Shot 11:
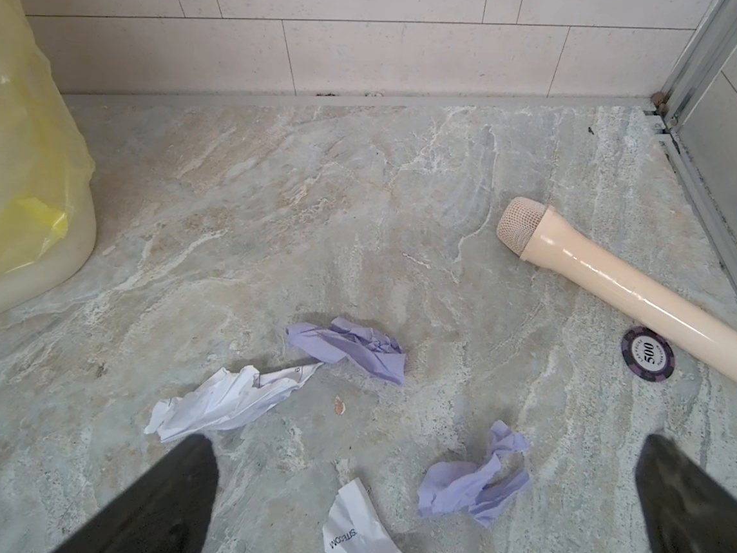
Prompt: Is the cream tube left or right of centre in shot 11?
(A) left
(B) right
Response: B

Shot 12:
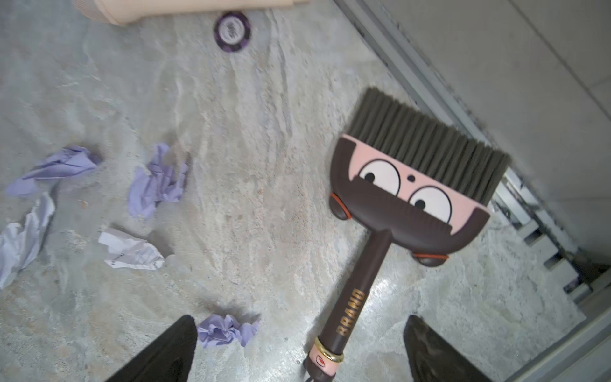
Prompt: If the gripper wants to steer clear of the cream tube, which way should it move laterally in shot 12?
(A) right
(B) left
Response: A

